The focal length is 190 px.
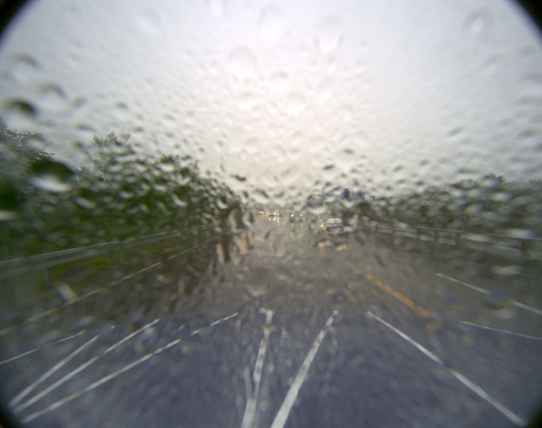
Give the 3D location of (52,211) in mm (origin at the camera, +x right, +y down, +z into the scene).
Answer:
(-10174, -214, 8806)

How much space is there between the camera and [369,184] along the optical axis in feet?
219

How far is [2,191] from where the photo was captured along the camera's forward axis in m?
6.16

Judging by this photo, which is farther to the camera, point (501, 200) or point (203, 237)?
point (501, 200)

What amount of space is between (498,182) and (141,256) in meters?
53.9

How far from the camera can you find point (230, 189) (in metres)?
39.5

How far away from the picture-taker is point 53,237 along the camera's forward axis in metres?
7.36

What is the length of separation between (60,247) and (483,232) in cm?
2144

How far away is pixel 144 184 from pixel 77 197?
4.66m

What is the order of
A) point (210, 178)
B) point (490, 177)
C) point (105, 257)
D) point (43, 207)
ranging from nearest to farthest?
point (105, 257) < point (43, 207) < point (210, 178) < point (490, 177)

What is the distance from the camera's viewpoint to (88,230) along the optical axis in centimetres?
828

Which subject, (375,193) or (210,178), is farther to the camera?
(375,193)

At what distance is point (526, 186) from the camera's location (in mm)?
30667

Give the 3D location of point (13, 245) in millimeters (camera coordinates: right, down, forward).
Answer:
(-8222, 931, 6044)

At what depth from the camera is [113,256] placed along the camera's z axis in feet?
18.8

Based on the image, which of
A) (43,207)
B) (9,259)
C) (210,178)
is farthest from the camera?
(210,178)

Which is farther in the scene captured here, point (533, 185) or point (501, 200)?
point (501, 200)

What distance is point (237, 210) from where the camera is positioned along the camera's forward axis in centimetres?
4901

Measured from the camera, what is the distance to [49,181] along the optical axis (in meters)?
7.53

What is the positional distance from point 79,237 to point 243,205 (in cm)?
6044

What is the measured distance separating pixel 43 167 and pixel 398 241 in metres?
14.9

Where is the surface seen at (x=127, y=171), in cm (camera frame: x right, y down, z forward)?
(-896, -276, 1178)

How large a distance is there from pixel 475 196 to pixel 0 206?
2213 inches
